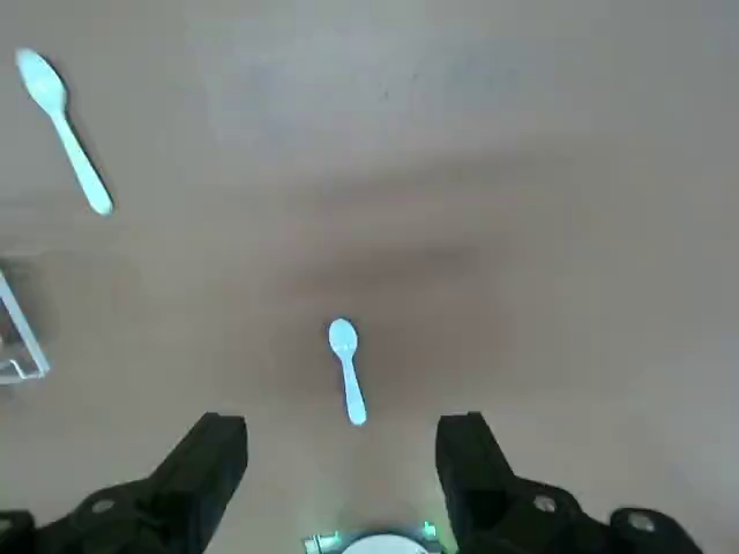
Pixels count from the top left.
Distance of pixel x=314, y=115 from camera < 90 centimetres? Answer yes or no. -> yes
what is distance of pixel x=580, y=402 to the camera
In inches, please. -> 22.7 inches
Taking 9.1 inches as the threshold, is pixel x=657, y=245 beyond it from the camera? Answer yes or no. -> yes
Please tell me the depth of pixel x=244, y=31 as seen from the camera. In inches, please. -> 16.3 inches
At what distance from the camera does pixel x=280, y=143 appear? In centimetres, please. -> 45.4 centimetres
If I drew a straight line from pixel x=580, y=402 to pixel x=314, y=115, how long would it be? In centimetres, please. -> 47.8 centimetres
